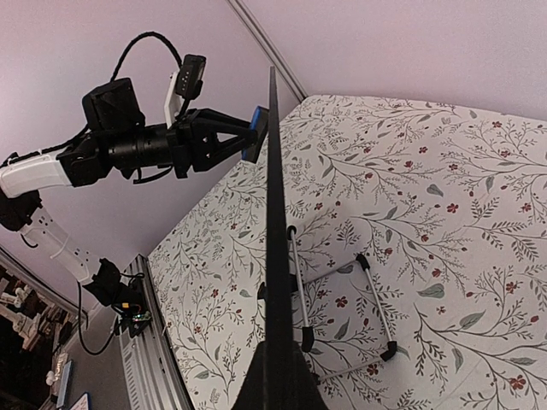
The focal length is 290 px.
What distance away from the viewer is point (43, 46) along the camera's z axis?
1.688 feet

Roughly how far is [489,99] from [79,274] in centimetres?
88.2

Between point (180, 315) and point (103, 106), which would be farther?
point (180, 315)

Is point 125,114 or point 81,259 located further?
point 81,259

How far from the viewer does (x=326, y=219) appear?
483 millimetres

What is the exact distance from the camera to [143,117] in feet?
1.17

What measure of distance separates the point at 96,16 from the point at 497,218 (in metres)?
0.95

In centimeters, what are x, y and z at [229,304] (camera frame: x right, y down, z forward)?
(-7.9, 17.3, 47.9)

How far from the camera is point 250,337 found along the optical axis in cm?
40.7

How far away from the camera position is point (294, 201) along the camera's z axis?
0.57m

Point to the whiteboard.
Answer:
(275, 213)

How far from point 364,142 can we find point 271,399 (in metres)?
0.57

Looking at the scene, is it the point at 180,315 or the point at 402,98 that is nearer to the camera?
the point at 180,315

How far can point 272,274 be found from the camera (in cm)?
7.4

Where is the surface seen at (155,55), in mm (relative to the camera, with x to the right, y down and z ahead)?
(-326, -404, 682)

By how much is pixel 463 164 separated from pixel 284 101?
0.65 metres

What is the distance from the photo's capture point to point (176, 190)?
836 mm

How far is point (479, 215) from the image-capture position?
318 mm
